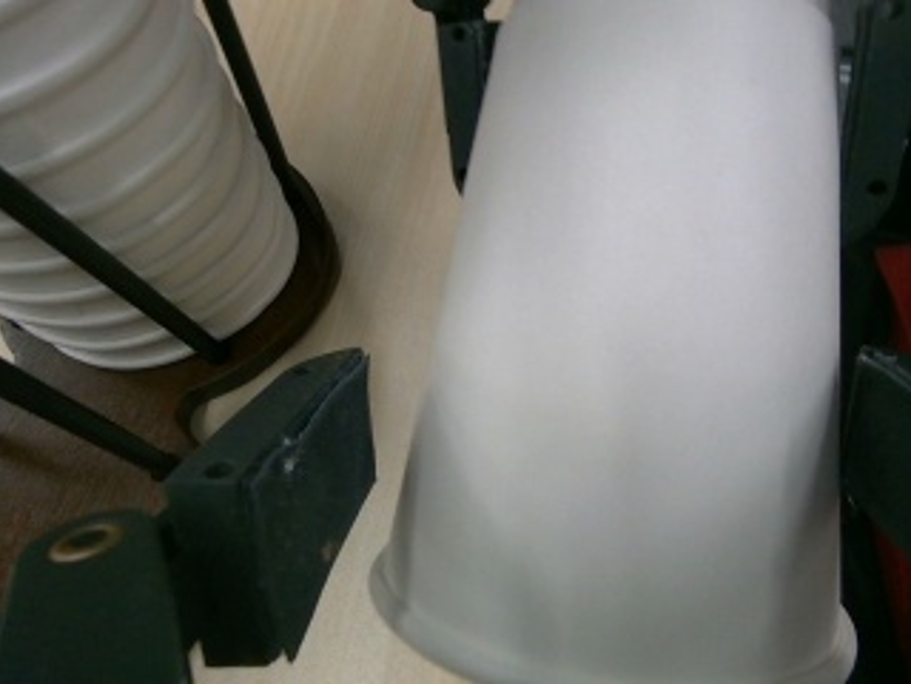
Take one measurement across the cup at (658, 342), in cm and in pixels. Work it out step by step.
Actual size ≈ 5.4 cm
Opposite edges: (436, 342), (838, 342)
Apparent size = 838 - 436 = 402 px
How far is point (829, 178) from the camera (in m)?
0.095
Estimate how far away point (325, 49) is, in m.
0.279
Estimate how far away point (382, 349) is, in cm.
21.4
